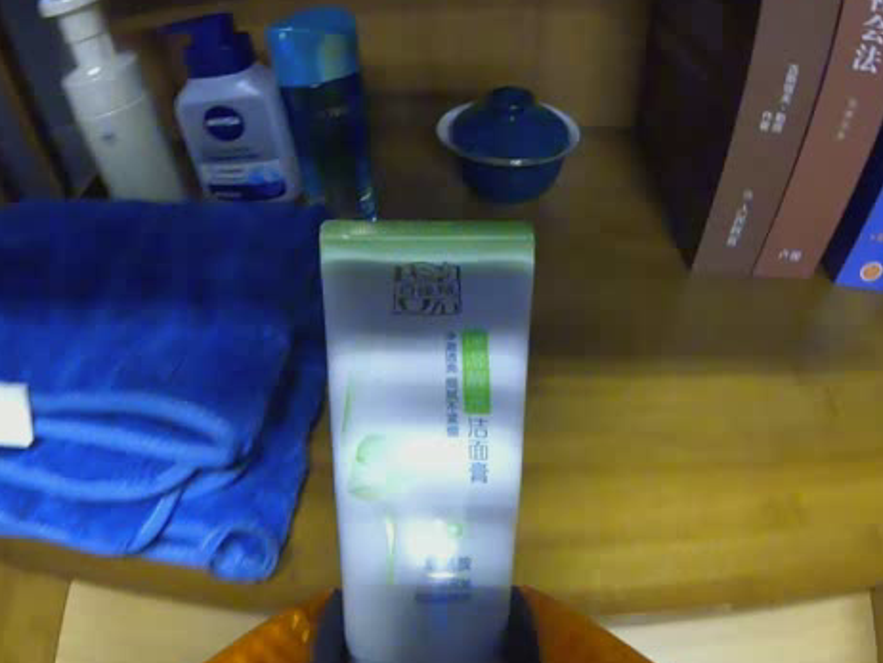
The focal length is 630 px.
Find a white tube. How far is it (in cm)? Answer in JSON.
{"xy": [429, 283], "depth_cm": 10.0}
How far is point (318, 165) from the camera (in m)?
0.294
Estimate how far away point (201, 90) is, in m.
0.285
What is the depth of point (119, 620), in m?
0.304
